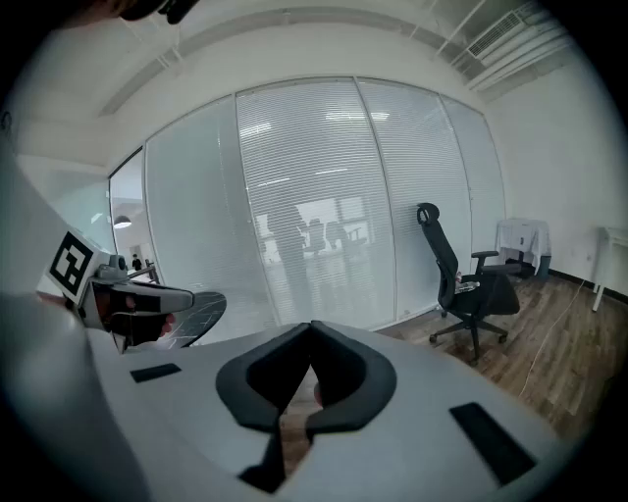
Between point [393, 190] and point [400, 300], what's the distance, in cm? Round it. ~98 cm
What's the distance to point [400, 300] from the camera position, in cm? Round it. ~122 cm
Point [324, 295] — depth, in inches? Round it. ~46 in
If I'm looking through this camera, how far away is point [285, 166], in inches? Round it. ~40 in
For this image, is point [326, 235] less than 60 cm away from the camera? No
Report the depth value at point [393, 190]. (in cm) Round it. ~107 cm
